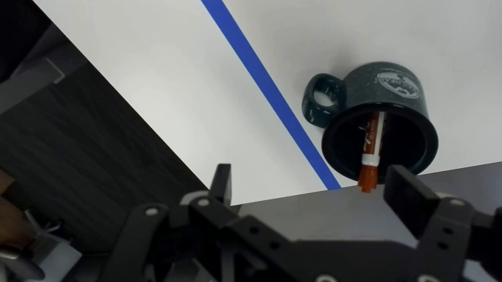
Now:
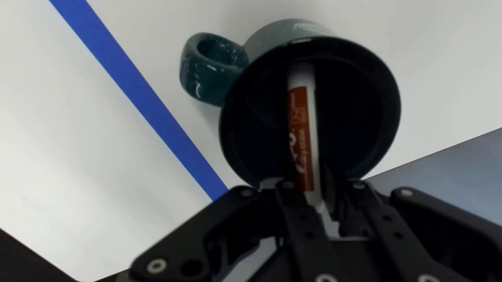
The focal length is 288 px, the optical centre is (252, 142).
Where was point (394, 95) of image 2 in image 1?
[433, 137]
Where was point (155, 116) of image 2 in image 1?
[281, 114]
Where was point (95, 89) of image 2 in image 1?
[248, 96]
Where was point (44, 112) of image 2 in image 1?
[218, 106]
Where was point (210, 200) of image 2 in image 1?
[311, 169]
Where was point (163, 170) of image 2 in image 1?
[282, 146]
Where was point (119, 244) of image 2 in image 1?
[249, 186]
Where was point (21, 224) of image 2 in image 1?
[196, 165]
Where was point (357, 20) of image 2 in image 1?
[434, 64]
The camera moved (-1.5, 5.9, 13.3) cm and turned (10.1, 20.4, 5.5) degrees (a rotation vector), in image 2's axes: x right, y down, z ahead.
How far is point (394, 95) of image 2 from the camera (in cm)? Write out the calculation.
Same point in image 1: (433, 137)
Lens distortion: small
With the camera's turn undone = (433, 137) rotated by (-10.1, -20.4, -5.5) degrees = (314, 175)
Shift in x = 314 - 394 = -80 px
Pixels from centre = 314 - 252 = 62 px
Depth = (focal length * move right - pixels from centre * move ahead) / shift = (288 * (-1.5) - 62 * 13.3) / (-80) = (-432 - 824.6) / (-80) = -1256.6 / (-80) = 15.7 cm
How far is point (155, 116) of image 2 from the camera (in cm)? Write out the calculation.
Same point in image 1: (281, 114)
Lens distortion: small
With the camera's turn undone = (281, 114) rotated by (-10.1, -20.4, -5.5) degrees = (176, 168)
Shift in y = 168 - 116 = 52 px
Pixels from centre = 168 - 142 = 26 px
Depth = (focal length * move down - pixels from centre * move ahead) / shift = (288 * 5.9 - 26 * 13.3) / 52 = (1699.2 - 345.8) / 52 = 1353.4 / 52 = 26.0 cm
